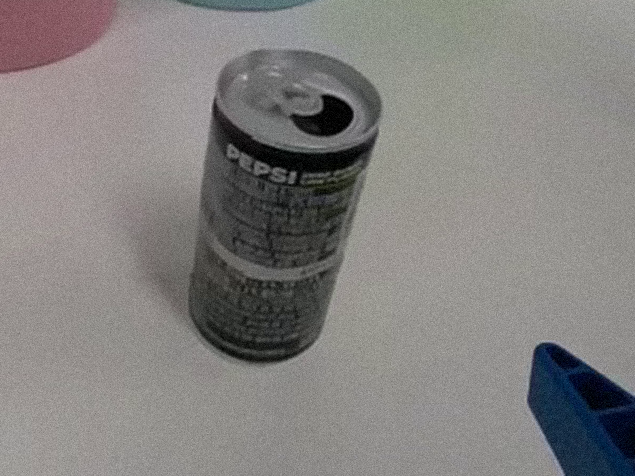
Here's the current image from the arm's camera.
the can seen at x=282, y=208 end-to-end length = 11 centimetres.
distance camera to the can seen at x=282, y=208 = 25 centimetres.
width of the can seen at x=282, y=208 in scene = 5 centimetres.
